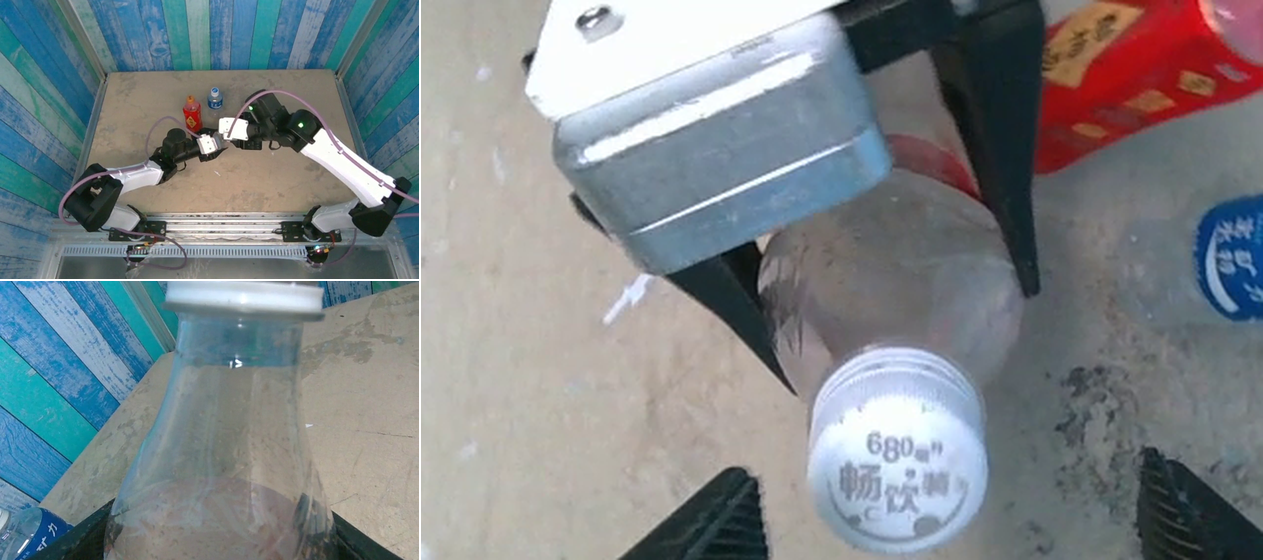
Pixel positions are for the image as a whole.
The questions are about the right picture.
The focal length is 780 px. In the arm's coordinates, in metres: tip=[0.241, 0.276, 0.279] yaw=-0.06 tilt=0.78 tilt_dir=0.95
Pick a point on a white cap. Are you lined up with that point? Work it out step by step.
White cap: at (895, 452)
Where the gripper would land if lowered vertically: (866, 473)
Offset right in the image ≈ 0.004 m
Offset up in the image ≈ 0.003 m
Image right, in the arm's axes = (cos(yaw), sin(yaw)) = (cos(-0.06), sin(-0.06)) = (0.998, -0.060)
Image up, in the arm's axes = (-sin(yaw), cos(yaw)) = (0.060, 0.998)
Move = offset right · image right + offset up · image up = 0.004 · (0.998, -0.060) + 0.003 · (0.060, 0.998) = (0.004, 0.003) m
New position = tip + move = (0.241, 0.276) + (0.004, 0.003) = (0.245, 0.279) m
Distance to move = √(0.004² + 0.003²) = 0.005 m
Lined up (within 0.02 m)? 0.005 < 0.02, so yes
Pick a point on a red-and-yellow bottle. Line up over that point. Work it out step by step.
Red-and-yellow bottle: at (1147, 48)
Where the gripper would land if lowered vertically: (866, 473)
Offset right in the image ≈ 0.153 m
Offset up in the image ≈ 0.137 m
Image right, in the arm's axes = (cos(yaw), sin(yaw)) = (cos(-0.06), sin(-0.06)) = (0.998, -0.060)
Image up, in the arm's axes = (-sin(yaw), cos(yaw)) = (0.060, 0.998)
Move = offset right · image right + offset up · image up = 0.153 · (0.998, -0.060) + 0.137 · (0.060, 0.998) = (0.161, 0.128) m
New position = tip + move = (0.241, 0.276) + (0.161, 0.128) = (0.402, 0.404) m
Distance to move = √(0.161² + 0.128²) = 0.206 m
Lined up to begin with (within 0.02 m)? 0.206 ≥ 0.02, so no
